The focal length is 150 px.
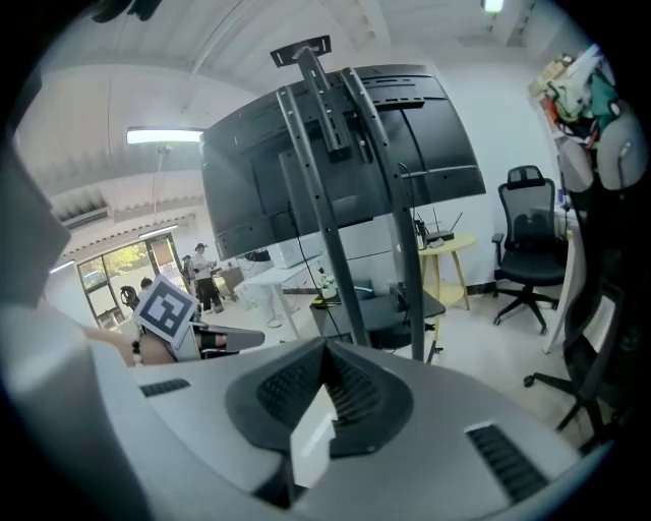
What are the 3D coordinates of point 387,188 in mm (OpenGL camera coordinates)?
(174, 192, -386)

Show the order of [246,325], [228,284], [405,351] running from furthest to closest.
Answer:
1. [228,284]
2. [246,325]
3. [405,351]

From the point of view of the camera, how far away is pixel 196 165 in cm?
192.7

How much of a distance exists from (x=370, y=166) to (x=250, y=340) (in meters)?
0.56

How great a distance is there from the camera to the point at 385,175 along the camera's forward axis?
0.37 meters

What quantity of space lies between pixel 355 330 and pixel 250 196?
0.62 meters

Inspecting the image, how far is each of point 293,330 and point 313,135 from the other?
1.45 m

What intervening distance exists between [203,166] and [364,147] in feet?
2.37

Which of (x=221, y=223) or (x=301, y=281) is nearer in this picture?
(x=221, y=223)

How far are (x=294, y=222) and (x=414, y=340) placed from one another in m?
0.61

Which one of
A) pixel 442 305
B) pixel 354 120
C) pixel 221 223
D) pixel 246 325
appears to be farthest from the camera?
pixel 246 325

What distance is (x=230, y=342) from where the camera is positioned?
0.627 ft

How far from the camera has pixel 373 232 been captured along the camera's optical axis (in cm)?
122.6

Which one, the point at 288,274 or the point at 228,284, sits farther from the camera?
the point at 228,284

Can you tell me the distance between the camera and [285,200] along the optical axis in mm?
531

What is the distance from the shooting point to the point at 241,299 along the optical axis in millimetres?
2747

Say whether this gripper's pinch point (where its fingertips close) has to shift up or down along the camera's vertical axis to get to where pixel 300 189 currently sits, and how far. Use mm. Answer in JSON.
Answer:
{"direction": "up", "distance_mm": 285}

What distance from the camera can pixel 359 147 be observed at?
430 mm

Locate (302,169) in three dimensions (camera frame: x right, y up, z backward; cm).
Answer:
(-5.9, 24.4, -38.6)

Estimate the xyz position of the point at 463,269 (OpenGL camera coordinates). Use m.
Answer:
(1.385, -0.110, -1.219)

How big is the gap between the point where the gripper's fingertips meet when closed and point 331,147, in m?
0.48

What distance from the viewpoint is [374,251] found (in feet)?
4.14

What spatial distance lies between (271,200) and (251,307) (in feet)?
9.10

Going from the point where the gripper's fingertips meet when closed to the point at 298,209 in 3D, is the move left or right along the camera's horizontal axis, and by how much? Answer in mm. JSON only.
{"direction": "left", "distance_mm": 80}

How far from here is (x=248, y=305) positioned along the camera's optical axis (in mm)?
2745

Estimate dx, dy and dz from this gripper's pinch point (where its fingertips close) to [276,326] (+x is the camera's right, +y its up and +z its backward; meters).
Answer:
(-0.642, -0.870, -1.828)
